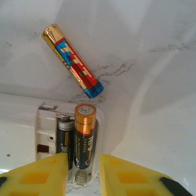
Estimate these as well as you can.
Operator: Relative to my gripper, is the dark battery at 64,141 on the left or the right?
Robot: left
